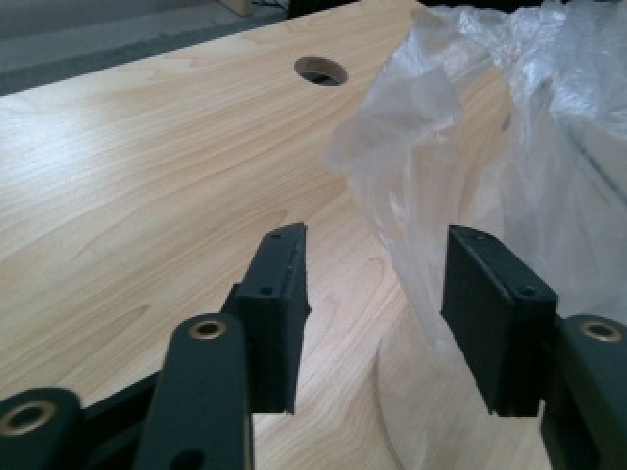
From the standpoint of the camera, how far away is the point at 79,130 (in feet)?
0.919

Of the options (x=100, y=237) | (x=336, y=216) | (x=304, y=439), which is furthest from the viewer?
(x=336, y=216)

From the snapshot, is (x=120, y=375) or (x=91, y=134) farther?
(x=91, y=134)

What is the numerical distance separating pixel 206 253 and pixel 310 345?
76mm

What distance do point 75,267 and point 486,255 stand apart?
0.661 feet

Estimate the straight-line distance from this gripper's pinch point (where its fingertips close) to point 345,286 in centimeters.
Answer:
12.7

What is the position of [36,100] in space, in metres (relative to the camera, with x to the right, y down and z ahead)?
(-0.183, -0.089, 0.290)

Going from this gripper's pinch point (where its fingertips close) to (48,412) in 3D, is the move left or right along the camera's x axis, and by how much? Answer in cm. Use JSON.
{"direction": "left", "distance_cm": 5.0}

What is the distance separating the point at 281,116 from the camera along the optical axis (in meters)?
0.328

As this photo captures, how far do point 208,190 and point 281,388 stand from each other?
0.671 feet

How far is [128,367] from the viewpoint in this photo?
191 millimetres

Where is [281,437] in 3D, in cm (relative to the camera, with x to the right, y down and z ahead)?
(-1.4, 8.7, 18.3)

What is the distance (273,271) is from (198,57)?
329 mm

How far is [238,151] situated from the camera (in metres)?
0.294

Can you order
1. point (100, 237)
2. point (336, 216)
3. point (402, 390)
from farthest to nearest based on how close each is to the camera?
1. point (336, 216)
2. point (100, 237)
3. point (402, 390)

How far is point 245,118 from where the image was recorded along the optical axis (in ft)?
1.046

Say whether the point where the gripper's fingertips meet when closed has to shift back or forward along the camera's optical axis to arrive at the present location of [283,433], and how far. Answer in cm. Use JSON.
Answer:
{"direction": "forward", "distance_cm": 7.1}

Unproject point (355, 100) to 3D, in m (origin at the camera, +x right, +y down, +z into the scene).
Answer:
(0.037, -0.115, 0.363)

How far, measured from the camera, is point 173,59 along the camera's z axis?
35.1cm

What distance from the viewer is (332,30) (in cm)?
44.1

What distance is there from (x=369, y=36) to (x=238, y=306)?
443 millimetres

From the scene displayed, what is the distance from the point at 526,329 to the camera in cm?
7.3

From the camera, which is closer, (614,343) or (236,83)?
(614,343)

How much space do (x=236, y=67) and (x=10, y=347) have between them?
0.264 m

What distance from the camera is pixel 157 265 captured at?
0.226 metres

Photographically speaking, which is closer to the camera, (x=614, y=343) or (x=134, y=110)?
(x=614, y=343)

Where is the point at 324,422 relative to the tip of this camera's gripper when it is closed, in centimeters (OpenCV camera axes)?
(-1.1, 7.6, 7.7)
